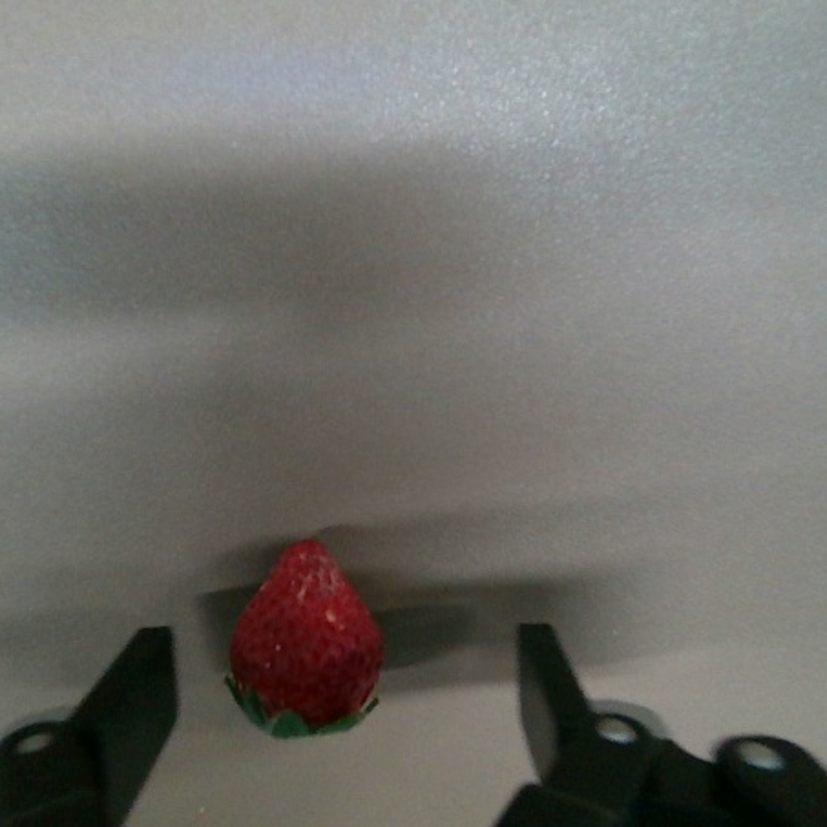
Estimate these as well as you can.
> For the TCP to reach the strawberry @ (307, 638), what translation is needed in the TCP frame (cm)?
left by 0.6cm; up by 1.5cm; back by 2.6cm
